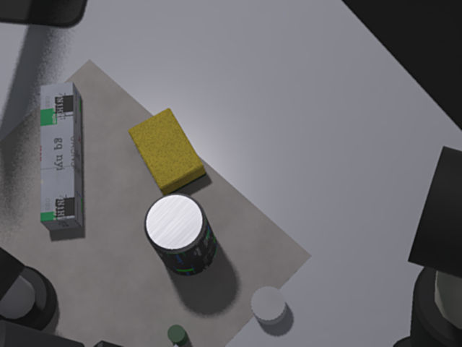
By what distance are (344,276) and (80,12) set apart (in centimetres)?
53.7

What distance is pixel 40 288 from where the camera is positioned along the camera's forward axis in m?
1.10

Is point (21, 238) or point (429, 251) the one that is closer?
point (429, 251)

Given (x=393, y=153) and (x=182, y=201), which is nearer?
(x=182, y=201)

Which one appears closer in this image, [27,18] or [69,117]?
[69,117]

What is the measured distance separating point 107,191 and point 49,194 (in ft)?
0.26

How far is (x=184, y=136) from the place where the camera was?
115.9cm

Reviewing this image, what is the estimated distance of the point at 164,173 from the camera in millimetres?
1143

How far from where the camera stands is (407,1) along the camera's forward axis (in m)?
2.16

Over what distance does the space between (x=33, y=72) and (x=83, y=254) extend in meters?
0.29

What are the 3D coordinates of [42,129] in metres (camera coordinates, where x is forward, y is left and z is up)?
(1.182, 0.252, 0.058)

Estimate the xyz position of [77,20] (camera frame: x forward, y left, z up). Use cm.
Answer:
(127.8, 22.1, 22.0)

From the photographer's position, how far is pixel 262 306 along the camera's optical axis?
107.1 cm

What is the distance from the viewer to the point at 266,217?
1141 mm

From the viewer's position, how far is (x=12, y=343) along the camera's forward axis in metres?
0.68

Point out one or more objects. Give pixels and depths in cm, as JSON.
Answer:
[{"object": "box", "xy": [60, 157], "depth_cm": 116.4}, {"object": "cap", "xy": [268, 305], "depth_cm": 107.1}]

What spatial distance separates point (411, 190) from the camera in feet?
3.72

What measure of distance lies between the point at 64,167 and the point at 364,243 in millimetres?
400
